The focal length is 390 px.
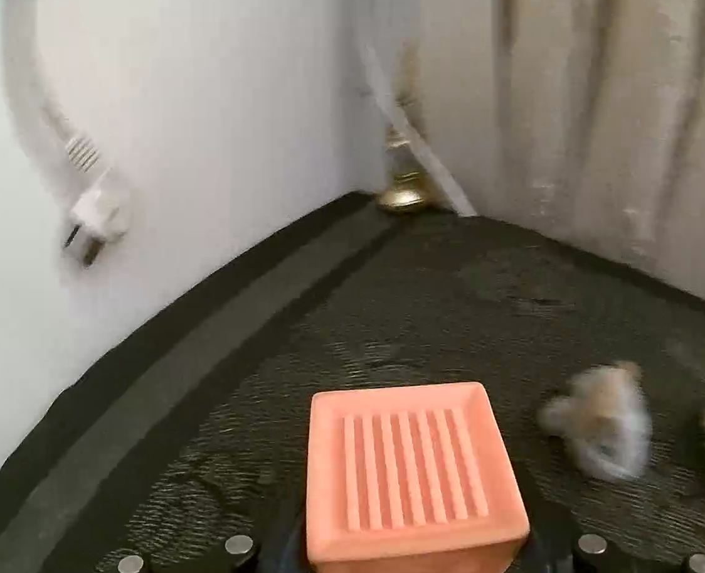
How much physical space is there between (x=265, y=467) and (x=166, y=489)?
52mm

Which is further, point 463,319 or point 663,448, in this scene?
point 463,319

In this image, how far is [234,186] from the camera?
0.311 metres

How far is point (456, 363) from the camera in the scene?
0.202 m

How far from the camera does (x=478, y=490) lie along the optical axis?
0.079 meters

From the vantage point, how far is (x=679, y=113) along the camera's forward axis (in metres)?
0.199

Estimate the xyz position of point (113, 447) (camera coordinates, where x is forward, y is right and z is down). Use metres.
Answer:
(0.168, -0.134, 0.076)

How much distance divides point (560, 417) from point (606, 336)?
0.345ft

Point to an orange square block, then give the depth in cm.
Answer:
(411,479), 8.3 cm

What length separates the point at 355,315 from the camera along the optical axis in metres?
0.245

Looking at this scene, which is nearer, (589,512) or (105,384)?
(589,512)

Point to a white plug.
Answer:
(94, 209)

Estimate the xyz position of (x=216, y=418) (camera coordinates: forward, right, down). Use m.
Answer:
(0.183, -0.073, 0.064)

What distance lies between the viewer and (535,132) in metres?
0.288

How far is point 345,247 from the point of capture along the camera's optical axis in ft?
1.064

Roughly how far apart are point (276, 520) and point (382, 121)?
14.30 inches

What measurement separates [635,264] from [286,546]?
36.7 cm

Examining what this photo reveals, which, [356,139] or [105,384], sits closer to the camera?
[105,384]

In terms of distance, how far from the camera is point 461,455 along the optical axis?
3.49 inches
